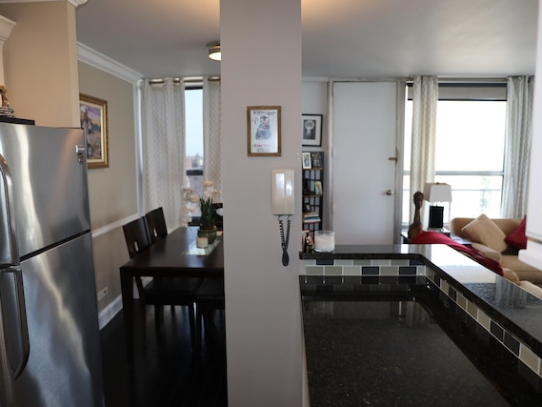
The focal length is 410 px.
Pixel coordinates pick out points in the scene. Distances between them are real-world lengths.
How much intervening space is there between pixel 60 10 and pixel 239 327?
76.5 inches

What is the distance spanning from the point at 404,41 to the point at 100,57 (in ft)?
8.46

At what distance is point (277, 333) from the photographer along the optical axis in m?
2.05

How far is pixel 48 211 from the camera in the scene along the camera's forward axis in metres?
1.77

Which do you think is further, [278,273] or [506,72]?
[506,72]

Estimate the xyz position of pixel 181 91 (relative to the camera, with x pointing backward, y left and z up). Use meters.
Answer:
(-4.57, 1.01, 1.26)

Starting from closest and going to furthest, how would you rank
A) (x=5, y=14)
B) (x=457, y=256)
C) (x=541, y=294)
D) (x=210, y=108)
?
(x=457, y=256) → (x=5, y=14) → (x=541, y=294) → (x=210, y=108)

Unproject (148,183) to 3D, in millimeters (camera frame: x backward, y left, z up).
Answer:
(-4673, 1426, 232)

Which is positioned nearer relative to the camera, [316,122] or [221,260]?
[221,260]

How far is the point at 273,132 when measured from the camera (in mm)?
1906

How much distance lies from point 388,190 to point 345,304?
3.57 metres

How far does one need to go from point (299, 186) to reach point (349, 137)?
311cm

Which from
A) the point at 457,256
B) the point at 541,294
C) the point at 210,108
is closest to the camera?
the point at 457,256

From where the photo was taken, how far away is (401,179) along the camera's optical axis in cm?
493

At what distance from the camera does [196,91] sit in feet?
15.5

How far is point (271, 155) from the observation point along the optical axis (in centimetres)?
193

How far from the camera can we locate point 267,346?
2.06 meters

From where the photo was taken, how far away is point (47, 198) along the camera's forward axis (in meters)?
1.76

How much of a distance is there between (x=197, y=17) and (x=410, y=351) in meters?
2.33

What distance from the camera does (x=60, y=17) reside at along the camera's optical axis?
7.13ft

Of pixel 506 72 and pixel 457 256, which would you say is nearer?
pixel 457 256

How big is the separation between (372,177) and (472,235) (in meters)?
1.26

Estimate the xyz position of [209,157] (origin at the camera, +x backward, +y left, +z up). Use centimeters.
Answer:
(-463, 71, 52)
